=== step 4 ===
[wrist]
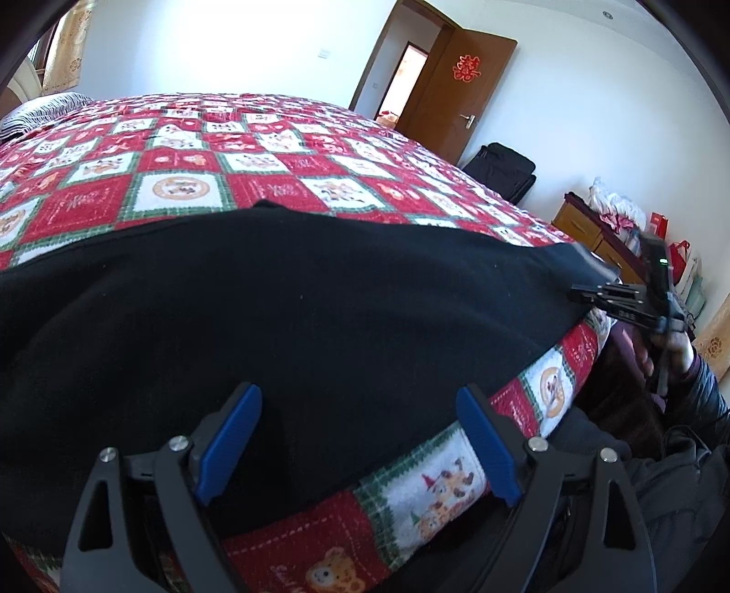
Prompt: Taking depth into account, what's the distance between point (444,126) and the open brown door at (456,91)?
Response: 427mm

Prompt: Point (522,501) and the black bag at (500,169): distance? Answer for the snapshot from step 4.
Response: 2591mm

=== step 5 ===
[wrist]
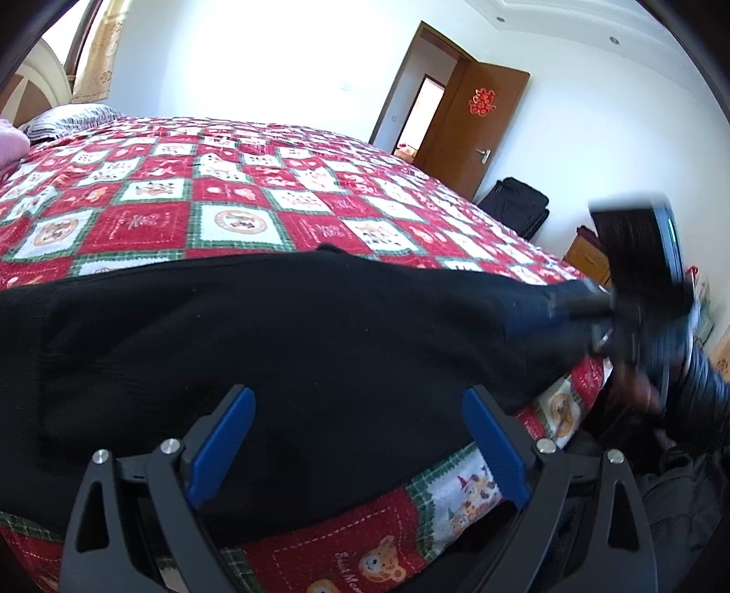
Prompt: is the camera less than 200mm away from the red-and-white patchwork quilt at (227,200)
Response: No

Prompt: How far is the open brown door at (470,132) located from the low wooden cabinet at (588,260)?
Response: 1844mm

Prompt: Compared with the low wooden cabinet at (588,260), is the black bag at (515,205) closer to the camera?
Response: No

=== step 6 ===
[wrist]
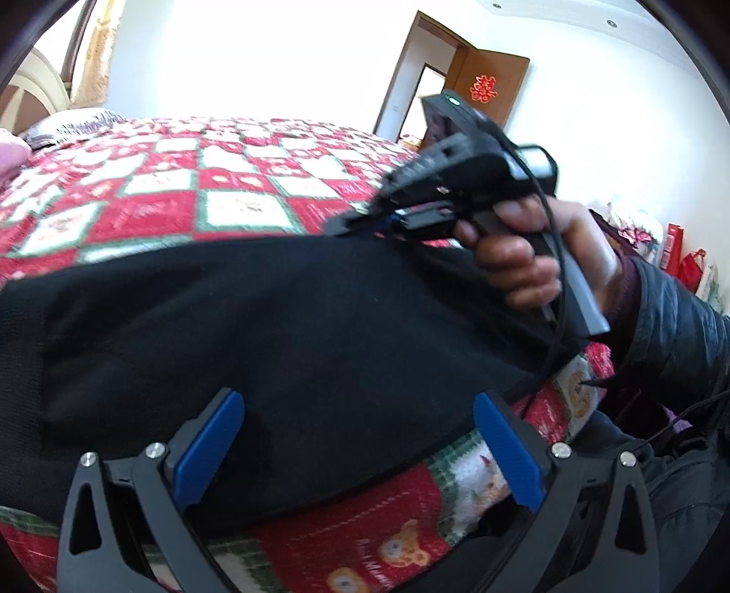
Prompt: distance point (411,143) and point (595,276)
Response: 4990mm

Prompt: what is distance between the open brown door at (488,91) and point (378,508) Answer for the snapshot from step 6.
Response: 3166mm

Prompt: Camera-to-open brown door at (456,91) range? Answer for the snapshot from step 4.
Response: 1986mm

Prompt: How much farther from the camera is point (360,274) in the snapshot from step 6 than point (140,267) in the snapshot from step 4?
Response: 77mm

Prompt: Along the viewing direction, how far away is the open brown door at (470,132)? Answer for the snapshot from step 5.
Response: 2250mm

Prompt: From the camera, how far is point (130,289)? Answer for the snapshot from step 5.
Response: 112mm

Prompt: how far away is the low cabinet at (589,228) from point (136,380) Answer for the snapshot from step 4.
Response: 1856mm

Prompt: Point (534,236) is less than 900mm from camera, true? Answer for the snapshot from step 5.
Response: No

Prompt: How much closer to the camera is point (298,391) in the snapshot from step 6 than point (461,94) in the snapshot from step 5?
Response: 2079mm

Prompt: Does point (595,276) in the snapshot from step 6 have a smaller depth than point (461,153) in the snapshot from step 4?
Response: Yes

